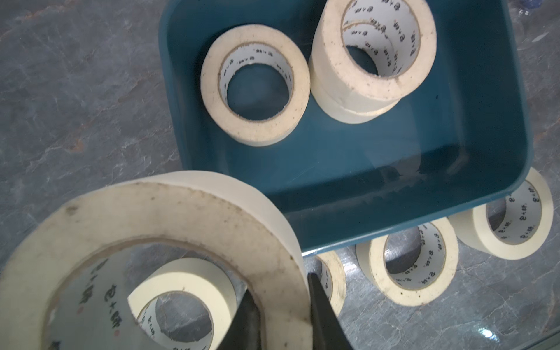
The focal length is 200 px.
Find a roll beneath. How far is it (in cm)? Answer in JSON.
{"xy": [477, 234], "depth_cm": 24.1}
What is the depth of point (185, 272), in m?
0.204
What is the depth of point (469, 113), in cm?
25.4
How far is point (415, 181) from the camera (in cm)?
26.2
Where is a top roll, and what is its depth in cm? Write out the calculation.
Position in the image: (391, 29)
Edge pixels: (311, 58), (434, 58)
Apparent size = 434 - 311 = 123 px
Real size ≈ 11.8 cm
Depth = focal length * real size / apparent size = 200 * 11.8 / 123 = 19.2 cm
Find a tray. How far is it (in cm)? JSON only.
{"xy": [356, 183], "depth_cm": 25.7}
